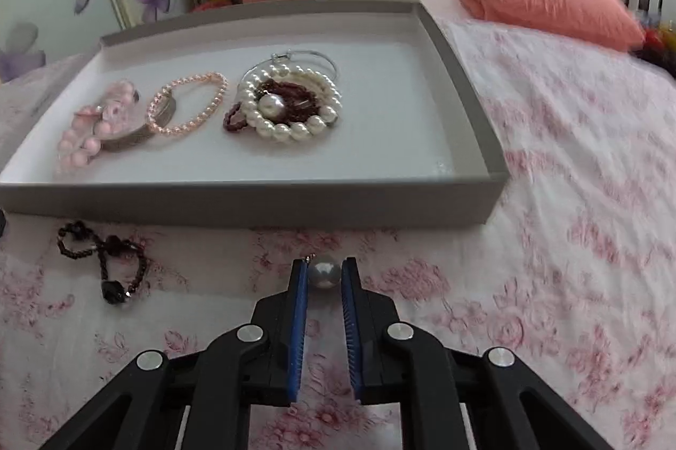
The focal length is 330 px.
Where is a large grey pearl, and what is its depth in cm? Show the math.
Position in the image: (323, 272)
Endpoints: (324, 255), (324, 289)
Size in pixels = 289 - 255 = 34 px
Real size ~ 1.3 cm
Distance from the camera = focal length * real size / size in pixels = 330 * 1.3 / 34 = 12.6 cm
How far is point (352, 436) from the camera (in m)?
0.090
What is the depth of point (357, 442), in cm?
8.9
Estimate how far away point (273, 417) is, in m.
0.096
